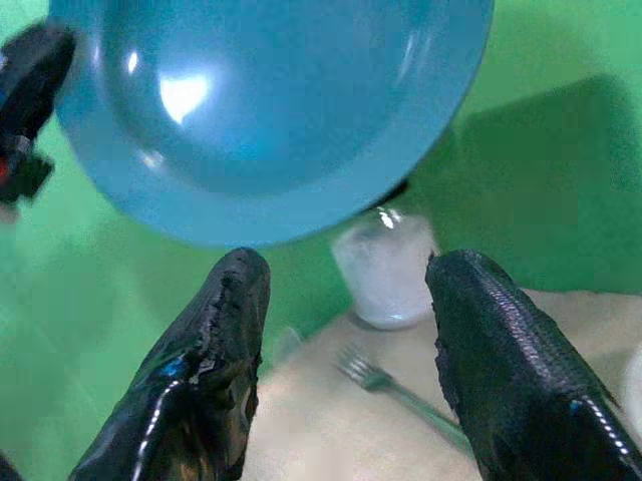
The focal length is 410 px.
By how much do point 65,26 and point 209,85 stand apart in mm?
89

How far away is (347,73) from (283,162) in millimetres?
63

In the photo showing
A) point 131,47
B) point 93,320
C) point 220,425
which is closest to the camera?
point 220,425

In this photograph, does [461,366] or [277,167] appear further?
[277,167]

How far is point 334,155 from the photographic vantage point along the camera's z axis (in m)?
0.23

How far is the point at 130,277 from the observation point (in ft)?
1.37

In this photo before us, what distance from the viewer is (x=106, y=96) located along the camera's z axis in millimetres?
255

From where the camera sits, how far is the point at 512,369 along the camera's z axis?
0.06 meters

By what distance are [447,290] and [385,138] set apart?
142 mm

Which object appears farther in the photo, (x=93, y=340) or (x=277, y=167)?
(x=93, y=340)

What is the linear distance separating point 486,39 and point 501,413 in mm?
181

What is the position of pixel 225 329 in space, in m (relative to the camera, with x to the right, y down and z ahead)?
(-0.016, 0.015, 0.068)

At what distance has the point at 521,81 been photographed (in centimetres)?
31.6

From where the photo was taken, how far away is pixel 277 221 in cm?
21.9

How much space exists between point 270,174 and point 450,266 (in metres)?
0.17

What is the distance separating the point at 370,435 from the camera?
31.2cm

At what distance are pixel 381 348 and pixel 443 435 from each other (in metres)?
0.14

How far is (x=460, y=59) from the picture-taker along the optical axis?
19.6 cm

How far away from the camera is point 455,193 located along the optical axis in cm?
41.5

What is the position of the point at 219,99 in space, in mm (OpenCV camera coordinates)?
(-63, -87, 258)

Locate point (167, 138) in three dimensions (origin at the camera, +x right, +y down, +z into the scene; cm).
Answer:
(-9.7, -6.3, 25.9)

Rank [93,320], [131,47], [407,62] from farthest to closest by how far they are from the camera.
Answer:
[93,320] > [131,47] > [407,62]

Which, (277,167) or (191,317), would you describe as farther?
(277,167)
